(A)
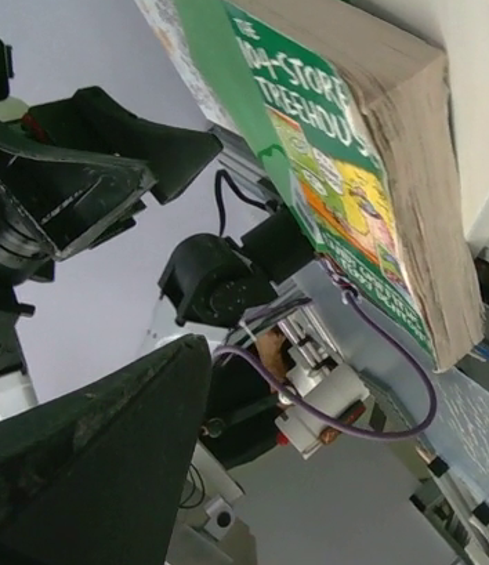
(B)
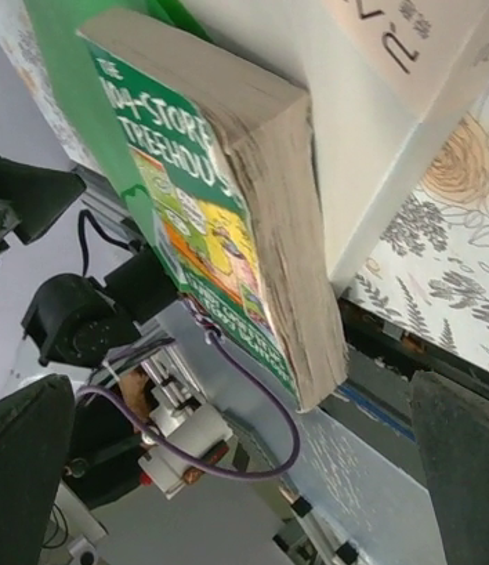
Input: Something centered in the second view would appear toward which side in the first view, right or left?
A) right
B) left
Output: A
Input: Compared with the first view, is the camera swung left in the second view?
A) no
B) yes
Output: A
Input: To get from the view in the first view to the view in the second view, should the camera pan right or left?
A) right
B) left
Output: A
